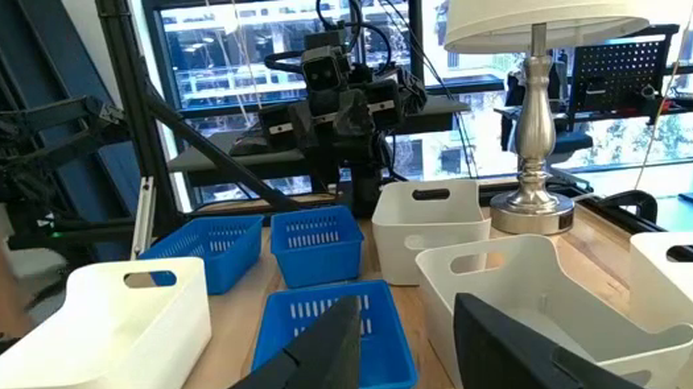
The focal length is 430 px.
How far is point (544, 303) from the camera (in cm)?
43.6
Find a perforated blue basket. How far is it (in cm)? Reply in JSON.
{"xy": [201, 241], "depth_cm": 65.5}
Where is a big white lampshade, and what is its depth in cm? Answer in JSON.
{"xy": [489, 24], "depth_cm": 51.8}
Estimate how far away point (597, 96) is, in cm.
228.7
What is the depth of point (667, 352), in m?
0.249
